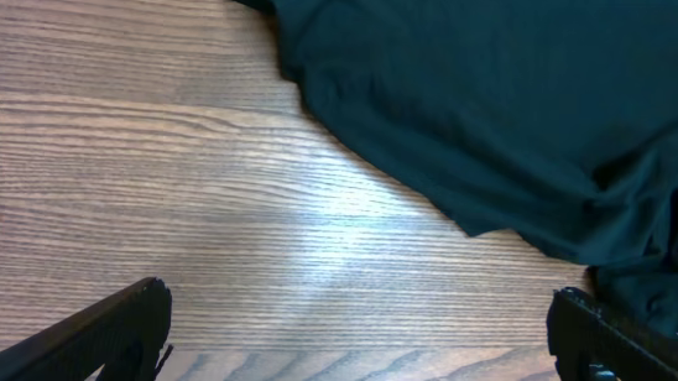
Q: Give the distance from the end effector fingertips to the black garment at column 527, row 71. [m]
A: 0.298
